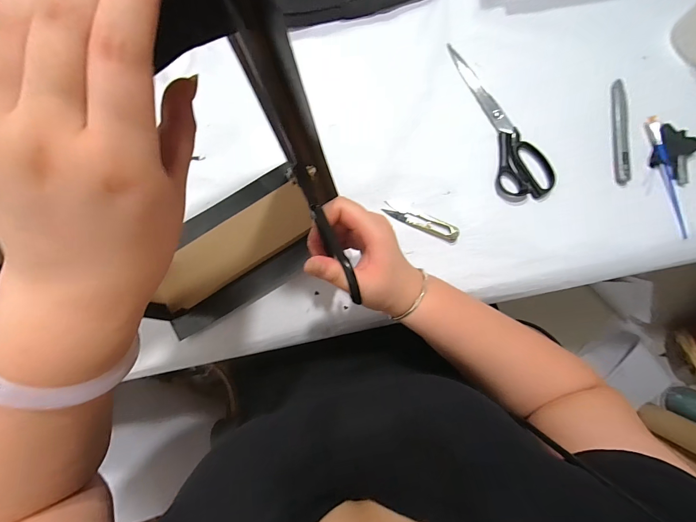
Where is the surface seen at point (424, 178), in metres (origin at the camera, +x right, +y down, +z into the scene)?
(0.102, -0.110, 0.445)

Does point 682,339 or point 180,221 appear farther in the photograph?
point 682,339

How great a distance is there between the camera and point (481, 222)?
43.7cm

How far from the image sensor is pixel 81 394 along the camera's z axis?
19.6 cm

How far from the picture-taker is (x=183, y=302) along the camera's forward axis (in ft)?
1.39

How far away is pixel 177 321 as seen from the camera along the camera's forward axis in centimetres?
42.1

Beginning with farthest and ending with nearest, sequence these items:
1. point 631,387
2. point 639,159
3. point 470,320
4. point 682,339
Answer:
point 631,387
point 682,339
point 639,159
point 470,320

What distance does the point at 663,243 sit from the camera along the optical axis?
0.43m

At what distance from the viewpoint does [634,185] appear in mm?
437

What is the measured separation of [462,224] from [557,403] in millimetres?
225

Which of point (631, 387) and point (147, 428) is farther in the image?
point (631, 387)

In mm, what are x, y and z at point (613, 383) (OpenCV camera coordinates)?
(906, 418, 1130)

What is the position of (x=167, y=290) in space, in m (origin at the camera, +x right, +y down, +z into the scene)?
(-0.229, 0.038, 0.420)

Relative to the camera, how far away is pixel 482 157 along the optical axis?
0.44m

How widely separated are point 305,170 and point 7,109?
154 mm

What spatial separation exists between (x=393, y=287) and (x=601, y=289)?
112.9 centimetres

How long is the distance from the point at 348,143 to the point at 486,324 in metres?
0.29

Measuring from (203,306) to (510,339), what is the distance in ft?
1.20

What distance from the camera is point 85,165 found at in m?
0.13

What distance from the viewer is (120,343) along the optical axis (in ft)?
0.64

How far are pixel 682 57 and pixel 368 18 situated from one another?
0.43 m

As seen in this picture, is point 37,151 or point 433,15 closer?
point 37,151

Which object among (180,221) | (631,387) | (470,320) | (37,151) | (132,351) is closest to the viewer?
(37,151)
